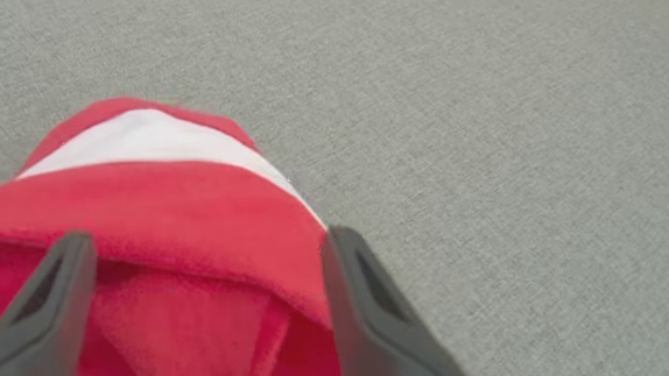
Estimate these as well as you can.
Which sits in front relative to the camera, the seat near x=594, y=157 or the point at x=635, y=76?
The seat near x=594, y=157.
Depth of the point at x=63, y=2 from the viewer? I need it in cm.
Roughly 28 cm.
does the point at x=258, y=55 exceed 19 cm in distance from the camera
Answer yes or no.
Yes.
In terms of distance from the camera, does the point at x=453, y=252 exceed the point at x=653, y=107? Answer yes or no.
No.
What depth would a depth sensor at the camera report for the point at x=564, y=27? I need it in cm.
Roughly 38 cm.
